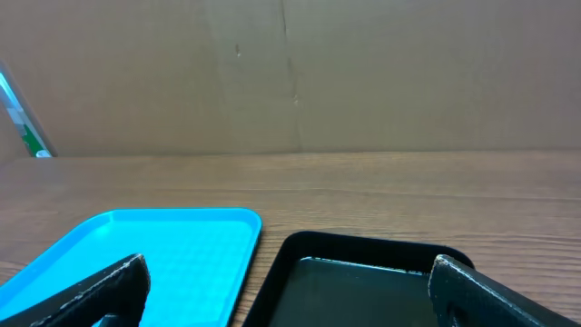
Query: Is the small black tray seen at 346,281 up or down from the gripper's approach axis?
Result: Go down.
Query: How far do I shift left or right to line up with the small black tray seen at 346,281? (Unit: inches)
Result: 2.4 in to the right, approximately.
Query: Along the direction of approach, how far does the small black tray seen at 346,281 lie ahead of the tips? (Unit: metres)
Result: Approx. 0.163 m.
